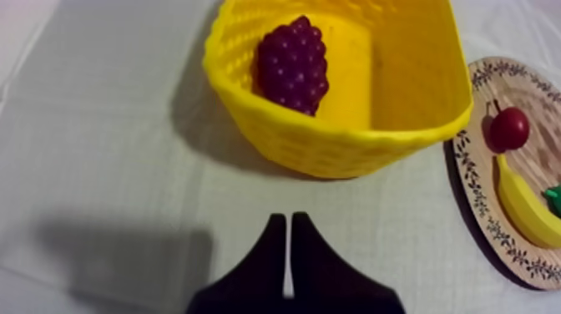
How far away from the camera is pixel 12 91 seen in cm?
28.9

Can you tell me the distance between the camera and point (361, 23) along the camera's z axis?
0.355 m

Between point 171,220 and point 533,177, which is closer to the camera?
point 171,220

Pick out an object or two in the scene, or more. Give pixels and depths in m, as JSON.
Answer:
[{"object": "round wooden board", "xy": [480, 184], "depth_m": 0.296}, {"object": "yellow basket", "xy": [334, 146], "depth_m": 0.198}, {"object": "small red fruit", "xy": [509, 129], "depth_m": 0.293}, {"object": "banana", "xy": [526, 205], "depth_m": 0.266}]

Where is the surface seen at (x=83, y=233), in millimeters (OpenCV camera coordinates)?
(-178, 67, 246)

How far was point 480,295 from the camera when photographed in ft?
0.853

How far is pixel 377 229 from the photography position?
27.7 centimetres

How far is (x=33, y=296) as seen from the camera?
0.708ft

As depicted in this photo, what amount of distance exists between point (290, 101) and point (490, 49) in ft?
1.140

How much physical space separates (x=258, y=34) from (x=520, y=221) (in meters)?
0.345

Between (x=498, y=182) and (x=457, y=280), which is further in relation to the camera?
(x=498, y=182)

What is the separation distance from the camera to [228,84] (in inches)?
7.43

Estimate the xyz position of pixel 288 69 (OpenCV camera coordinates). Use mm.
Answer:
(7, -79, 277)

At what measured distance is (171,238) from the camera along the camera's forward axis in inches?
10.06

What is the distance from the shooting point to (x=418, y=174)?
302 mm

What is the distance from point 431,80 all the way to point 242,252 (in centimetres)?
22.2

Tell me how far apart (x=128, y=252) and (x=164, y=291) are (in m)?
0.046

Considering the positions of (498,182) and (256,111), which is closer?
(256,111)
